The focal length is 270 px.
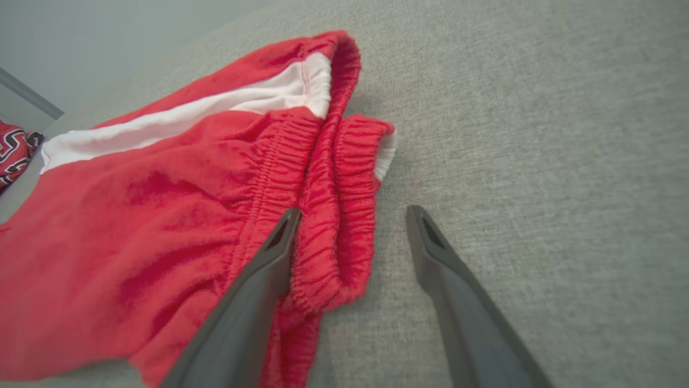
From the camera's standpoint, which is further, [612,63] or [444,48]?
[444,48]

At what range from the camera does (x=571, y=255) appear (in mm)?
74

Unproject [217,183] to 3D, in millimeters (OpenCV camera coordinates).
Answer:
(-52, -4, 109)

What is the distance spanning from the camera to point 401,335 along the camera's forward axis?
0.080m

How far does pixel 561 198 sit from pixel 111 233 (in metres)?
0.180

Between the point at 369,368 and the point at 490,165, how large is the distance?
78 mm

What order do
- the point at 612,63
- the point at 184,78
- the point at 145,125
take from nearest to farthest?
the point at 612,63, the point at 145,125, the point at 184,78

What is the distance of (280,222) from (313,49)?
0.236 ft

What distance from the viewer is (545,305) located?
71 millimetres

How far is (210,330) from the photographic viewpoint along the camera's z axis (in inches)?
2.37

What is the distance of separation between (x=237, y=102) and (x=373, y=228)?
0.092 meters

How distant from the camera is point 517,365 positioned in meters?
0.054

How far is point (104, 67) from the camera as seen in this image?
2.391 feet

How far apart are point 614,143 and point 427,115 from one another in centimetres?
6.3

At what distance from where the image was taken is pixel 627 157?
80 millimetres

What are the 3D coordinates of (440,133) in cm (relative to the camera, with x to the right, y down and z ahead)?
(3.9, -2.4, 10.8)

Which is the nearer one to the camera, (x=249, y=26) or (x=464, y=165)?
(x=464, y=165)

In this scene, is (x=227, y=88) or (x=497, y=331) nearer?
(x=497, y=331)

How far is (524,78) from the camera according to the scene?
0.348ft

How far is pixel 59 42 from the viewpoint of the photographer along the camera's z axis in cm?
66.5

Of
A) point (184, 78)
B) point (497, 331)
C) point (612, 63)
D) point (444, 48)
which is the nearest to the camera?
point (497, 331)

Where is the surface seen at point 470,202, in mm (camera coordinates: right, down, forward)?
(43, 3, 91)
